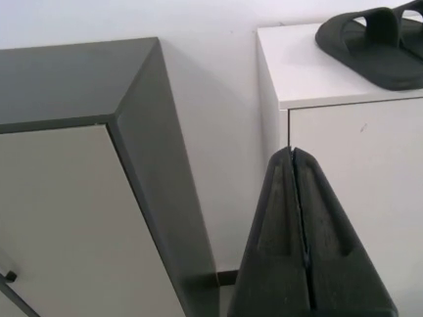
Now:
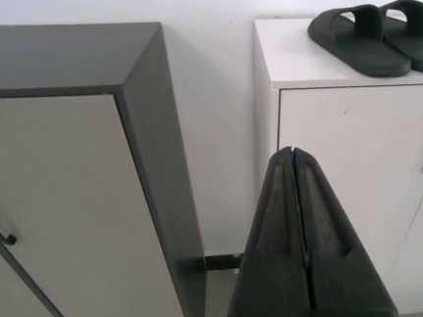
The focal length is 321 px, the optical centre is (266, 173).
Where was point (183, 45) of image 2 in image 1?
[183, 59]
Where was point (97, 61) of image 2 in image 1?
[89, 86]
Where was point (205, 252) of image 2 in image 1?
[217, 268]
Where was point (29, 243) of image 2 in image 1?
[30, 278]
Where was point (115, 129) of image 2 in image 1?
[110, 160]
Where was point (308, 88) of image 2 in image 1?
[320, 106]
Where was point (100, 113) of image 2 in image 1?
[92, 144]
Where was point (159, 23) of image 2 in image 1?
[156, 39]
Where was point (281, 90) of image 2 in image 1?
[290, 110]
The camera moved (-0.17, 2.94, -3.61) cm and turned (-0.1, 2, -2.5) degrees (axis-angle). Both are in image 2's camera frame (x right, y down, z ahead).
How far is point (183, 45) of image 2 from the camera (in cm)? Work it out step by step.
Match in image 1: (183, 59)
Lens distortion: small
Corrected for the turn = (183, 59) rotated by (0.1, -2, 2.5) degrees = (176, 53)
Shift in y = 53 − 45 = 8 px, too small to triangulate
Depth ≈ 55.8 cm
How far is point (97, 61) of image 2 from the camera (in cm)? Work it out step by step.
Match in image 1: (89, 86)
Lens distortion: small
Corrected for the turn = (89, 86) rotated by (0.1, -2, 2.5) degrees = (78, 76)
Shift in x = 78 − 97 = -19 px
Pixels from centre = 78 − 266 = -188 px
Depth = (focal length × move right − pixels from centre × move ahead) ÷ shift = (321 × (-0.17) − (-188) × (-3.61)) ÷ (-19) = (-54.57 − 678.68) ÷ (-19) = -733.25 ÷ (-19) = 38.6 cm
